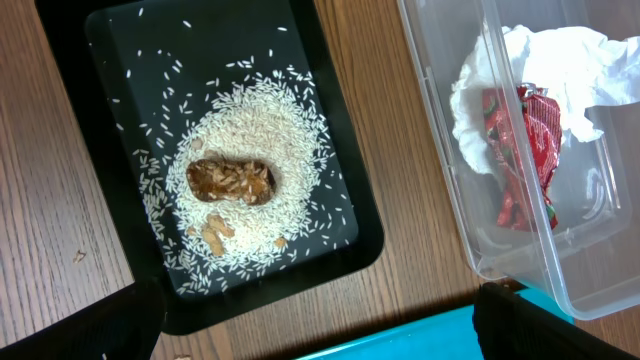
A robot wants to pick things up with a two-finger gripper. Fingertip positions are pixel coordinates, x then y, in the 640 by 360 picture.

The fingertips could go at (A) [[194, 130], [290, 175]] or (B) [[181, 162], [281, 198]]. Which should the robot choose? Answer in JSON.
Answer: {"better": "B", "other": "slips"}

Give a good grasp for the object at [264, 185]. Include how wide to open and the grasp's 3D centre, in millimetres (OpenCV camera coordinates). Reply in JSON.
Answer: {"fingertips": [[231, 213], [234, 148]], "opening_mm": 54, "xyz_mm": [-73, 0, 271]}

